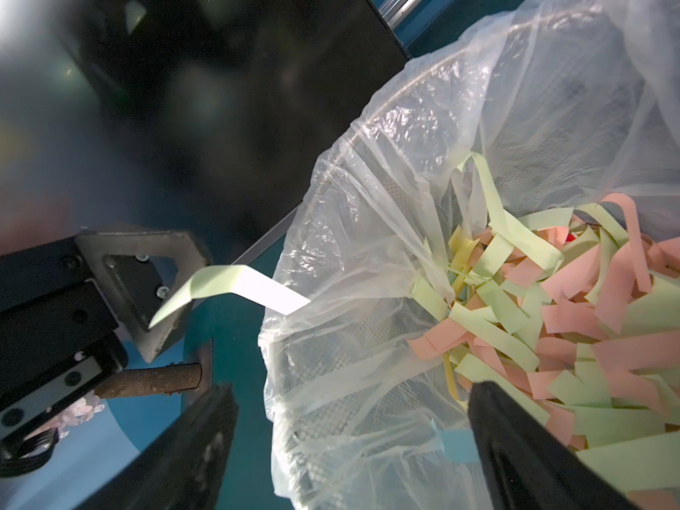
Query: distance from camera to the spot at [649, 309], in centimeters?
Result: approximately 18.7 centimeters
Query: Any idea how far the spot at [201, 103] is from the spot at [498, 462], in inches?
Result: approximately 10.1 inches
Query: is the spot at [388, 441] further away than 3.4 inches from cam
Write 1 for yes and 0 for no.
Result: 1
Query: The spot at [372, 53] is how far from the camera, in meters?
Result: approximately 0.196 meters
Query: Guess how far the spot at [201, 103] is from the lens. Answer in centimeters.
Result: approximately 21.3 centimeters
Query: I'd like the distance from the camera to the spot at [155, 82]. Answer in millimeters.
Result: approximately 198 millimeters
